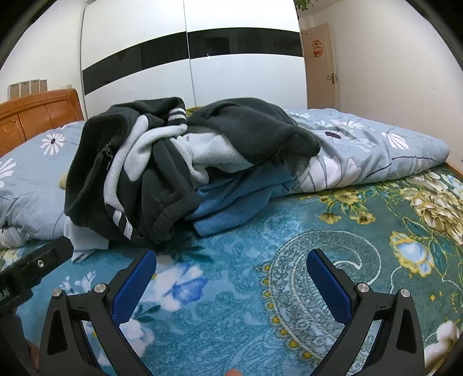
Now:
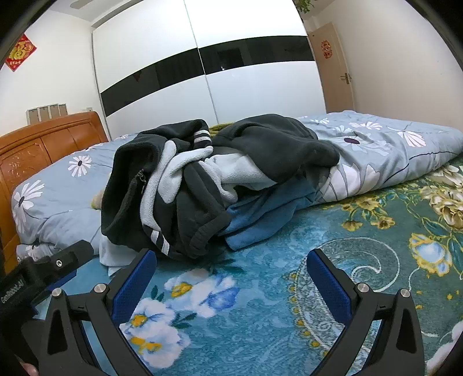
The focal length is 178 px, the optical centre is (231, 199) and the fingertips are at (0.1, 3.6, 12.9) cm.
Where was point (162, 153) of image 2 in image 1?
[133, 127]
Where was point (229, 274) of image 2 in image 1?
[196, 263]
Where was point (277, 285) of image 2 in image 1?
[249, 277]
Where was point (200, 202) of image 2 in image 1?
[168, 181]
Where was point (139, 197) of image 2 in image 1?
[104, 174]
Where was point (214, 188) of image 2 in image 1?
[184, 167]
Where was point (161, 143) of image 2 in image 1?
[132, 116]
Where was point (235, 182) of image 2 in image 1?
[208, 162]
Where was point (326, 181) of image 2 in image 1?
[304, 170]
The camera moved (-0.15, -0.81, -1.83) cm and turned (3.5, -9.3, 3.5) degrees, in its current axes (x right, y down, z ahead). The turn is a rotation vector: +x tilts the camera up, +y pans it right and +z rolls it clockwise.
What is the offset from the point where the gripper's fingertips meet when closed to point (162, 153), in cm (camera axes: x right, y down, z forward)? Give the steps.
In image 1: (133, 127)
Lens distortion: too large to triangulate
Depth by eye: about 21.4 cm
Right of the camera: about -8.9 cm
Down from the camera: about -6.0 cm
From the fingertips = (right, down, depth) - fingertips = (-8.9, -6.0, 21.4) - (0.1, 3.6, 12.9) = (-9.0, -9.6, 8.5) cm
Is that point where the fingertips would close? no
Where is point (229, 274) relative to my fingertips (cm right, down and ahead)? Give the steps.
In image 1: (196, 263)
Lens distortion: small
Without the rotation = (196, 263) rotated by (-3.5, 9.3, -3.5) degrees = (229, 276)
Shift in y = 276 - 274 = 2 px, too small to triangulate
Depth by eye: about 19.0 cm
Right of the camera: about -0.2 cm
Down from the camera: about 8.6 cm
From the fingertips = (right, down, depth) - fingertips = (-0.2, 8.6, 19.0) - (0.1, 3.6, 12.9) = (-0.3, 5.0, 6.1) cm
Is that point where the fingertips would close? no
